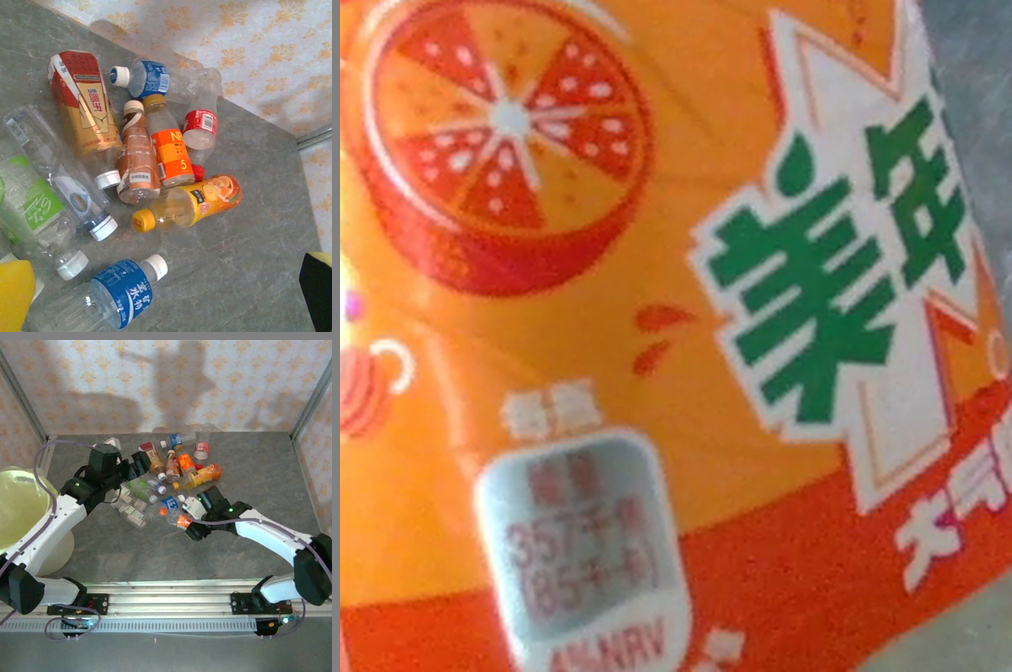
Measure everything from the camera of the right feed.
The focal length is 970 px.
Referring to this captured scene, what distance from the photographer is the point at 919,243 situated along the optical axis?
0.216ft

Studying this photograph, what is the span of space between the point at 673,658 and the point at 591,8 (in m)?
0.04

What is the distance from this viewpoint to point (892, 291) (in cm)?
6.4

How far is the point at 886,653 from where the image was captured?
0.06 m

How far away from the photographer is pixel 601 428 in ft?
0.18

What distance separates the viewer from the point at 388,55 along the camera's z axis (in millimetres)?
55

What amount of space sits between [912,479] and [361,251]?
3.7cm

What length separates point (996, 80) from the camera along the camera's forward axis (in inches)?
6.78

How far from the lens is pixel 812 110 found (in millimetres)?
63

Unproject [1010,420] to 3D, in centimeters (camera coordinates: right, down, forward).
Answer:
(2.5, 0.6, 7.0)

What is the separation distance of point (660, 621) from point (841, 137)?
3.3cm

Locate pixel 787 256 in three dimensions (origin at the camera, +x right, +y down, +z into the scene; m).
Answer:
(0.007, -0.005, 0.061)

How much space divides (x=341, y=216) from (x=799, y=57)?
0.03 meters

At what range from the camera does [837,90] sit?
0.210ft

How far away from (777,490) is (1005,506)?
0.02 metres

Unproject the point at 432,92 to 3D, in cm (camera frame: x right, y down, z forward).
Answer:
(-1.4, -1.4, 5.5)

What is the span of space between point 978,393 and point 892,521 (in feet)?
0.04

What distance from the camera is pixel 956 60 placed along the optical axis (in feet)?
0.57
